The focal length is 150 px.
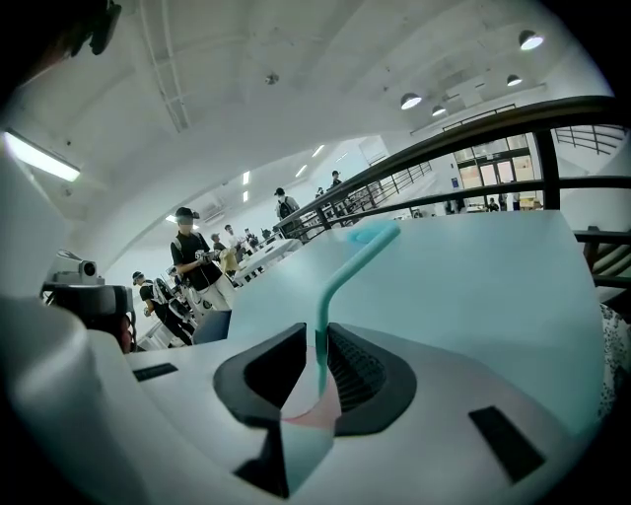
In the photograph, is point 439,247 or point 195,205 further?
point 195,205

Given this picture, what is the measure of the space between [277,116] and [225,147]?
1215 millimetres

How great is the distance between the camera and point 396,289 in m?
0.269

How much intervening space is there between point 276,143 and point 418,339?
332.4cm

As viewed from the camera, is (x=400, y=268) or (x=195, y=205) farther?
(x=195, y=205)

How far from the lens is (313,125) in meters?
2.695

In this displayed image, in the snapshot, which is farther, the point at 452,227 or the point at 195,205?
the point at 195,205

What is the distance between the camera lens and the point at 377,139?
4.125 m

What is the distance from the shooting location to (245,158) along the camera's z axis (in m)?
2.280

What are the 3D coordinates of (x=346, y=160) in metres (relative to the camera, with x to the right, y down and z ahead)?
(1.183, -3.429, 4.994)

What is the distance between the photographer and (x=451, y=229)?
33.1 cm

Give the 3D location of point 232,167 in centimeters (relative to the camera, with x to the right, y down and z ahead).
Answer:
(-145.5, -148.6, 220.6)

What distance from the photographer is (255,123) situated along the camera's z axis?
7.068 feet

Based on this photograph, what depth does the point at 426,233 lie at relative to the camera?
1.259 ft

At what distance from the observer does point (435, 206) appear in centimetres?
527.1

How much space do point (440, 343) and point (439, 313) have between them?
56mm

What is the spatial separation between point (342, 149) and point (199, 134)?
4.837 meters
